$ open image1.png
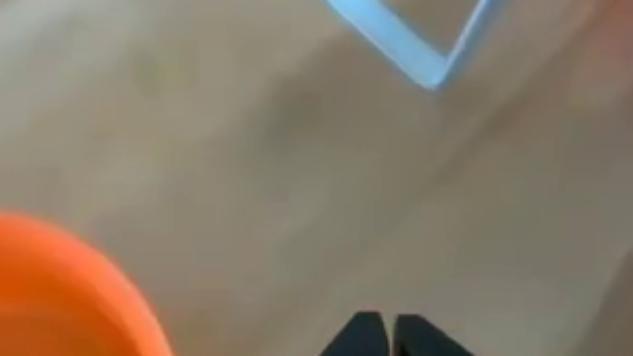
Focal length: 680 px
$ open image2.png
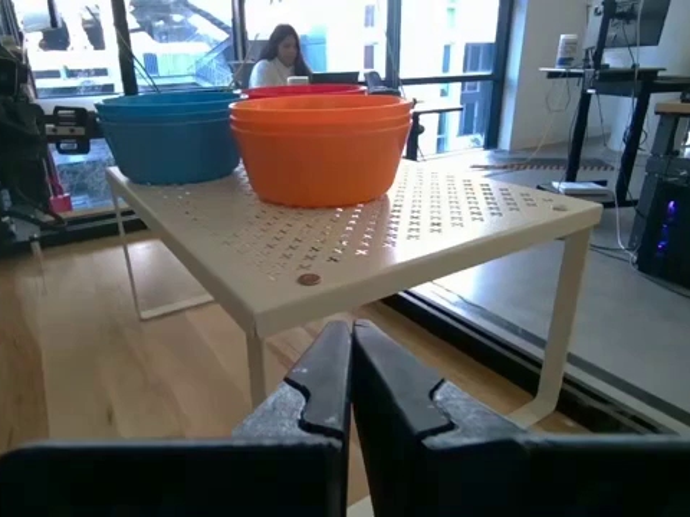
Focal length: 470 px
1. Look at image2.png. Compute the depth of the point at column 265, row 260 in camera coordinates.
211 mm
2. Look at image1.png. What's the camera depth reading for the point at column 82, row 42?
276 mm
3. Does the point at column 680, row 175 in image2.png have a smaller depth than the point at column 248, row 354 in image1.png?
no
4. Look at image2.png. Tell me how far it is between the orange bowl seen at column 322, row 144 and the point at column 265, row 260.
79 mm
